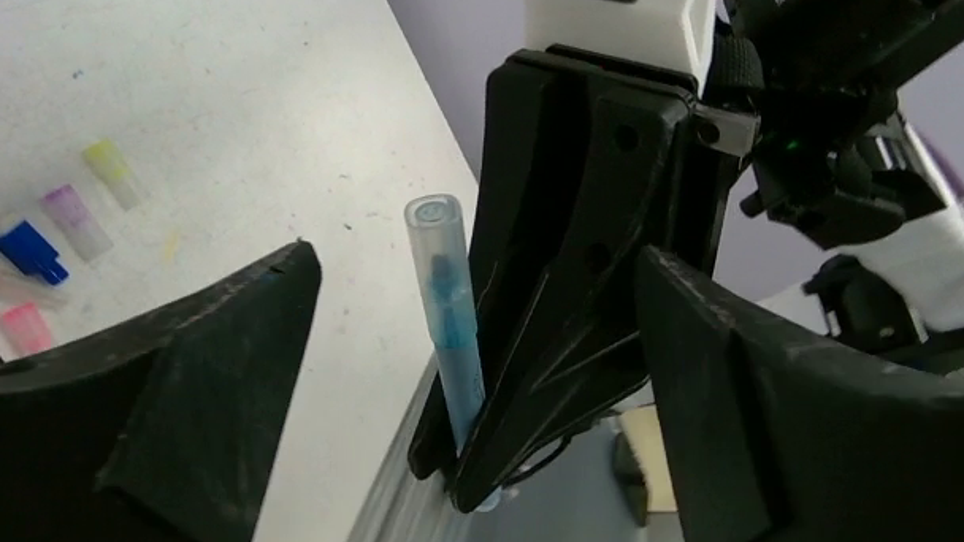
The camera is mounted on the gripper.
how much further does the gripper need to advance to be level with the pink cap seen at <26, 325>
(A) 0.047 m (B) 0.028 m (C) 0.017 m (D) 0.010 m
A
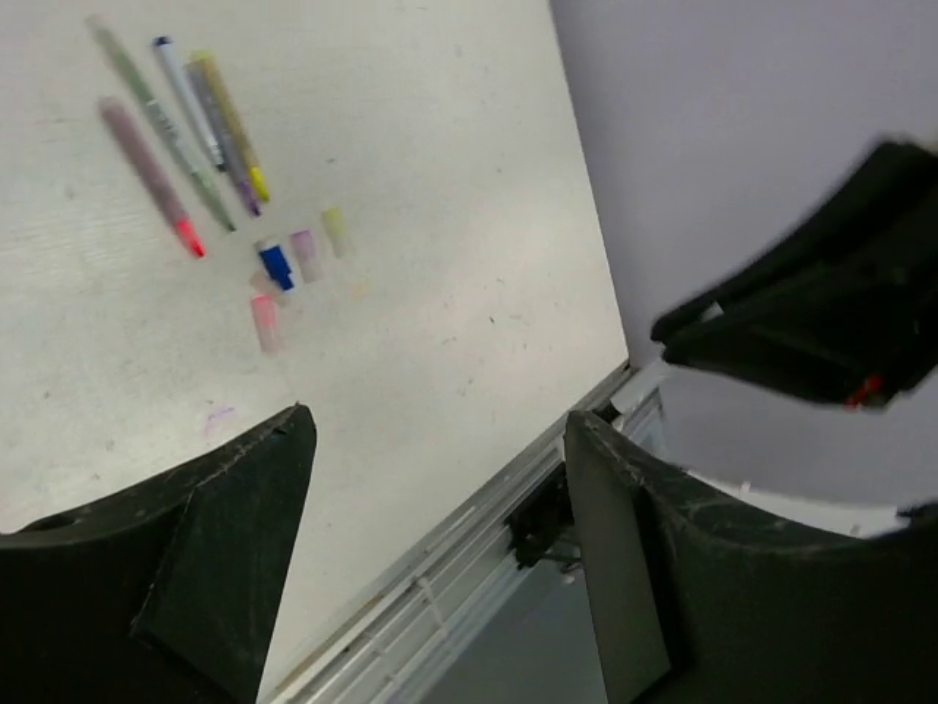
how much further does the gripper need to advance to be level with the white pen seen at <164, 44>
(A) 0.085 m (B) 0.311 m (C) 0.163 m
B
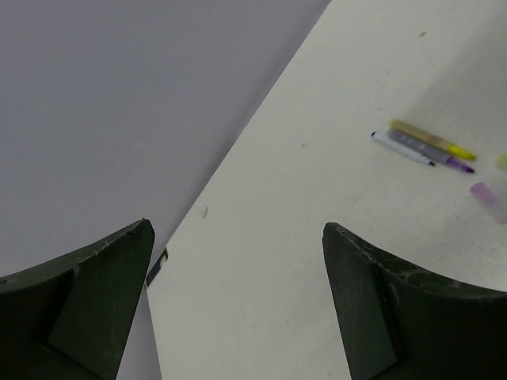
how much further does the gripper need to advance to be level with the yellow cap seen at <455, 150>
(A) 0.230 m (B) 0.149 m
B
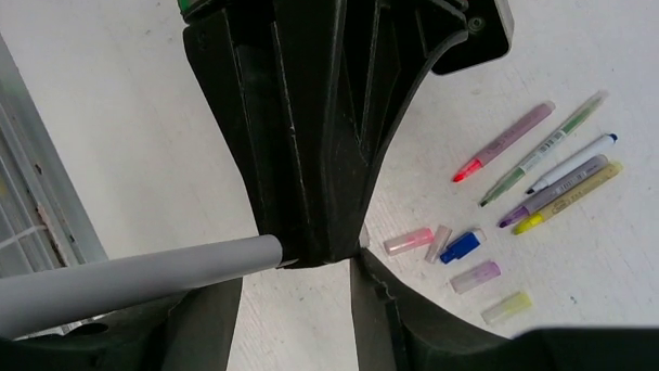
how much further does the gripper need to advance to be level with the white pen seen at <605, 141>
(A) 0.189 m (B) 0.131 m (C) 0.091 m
A
